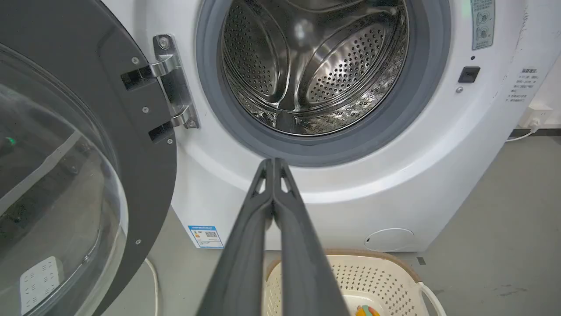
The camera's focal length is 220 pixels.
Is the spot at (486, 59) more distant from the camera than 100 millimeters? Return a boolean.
true

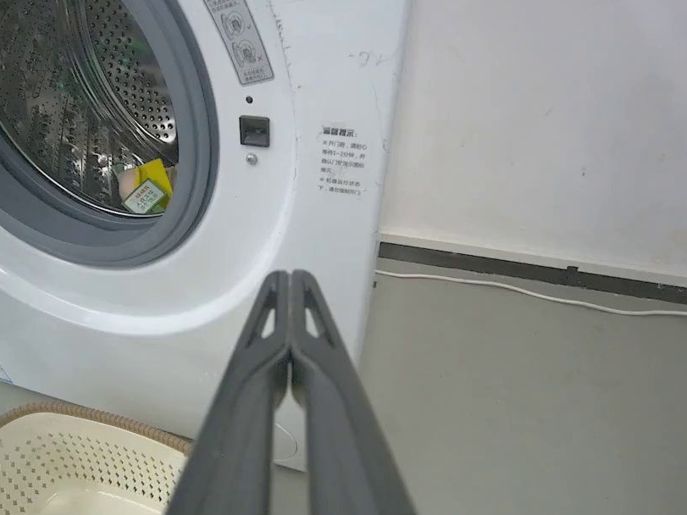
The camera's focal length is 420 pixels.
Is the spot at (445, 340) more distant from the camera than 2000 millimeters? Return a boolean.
false

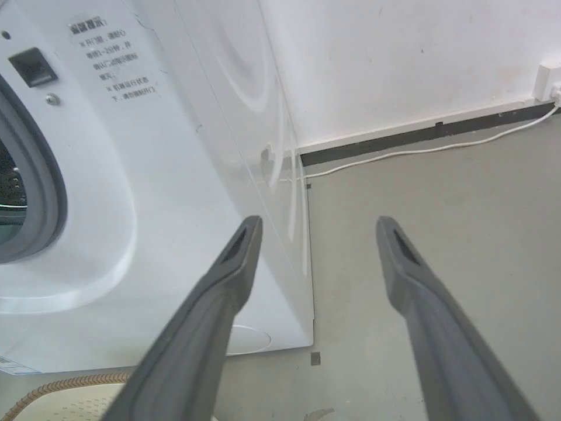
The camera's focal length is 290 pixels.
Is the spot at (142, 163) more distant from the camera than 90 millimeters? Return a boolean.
true

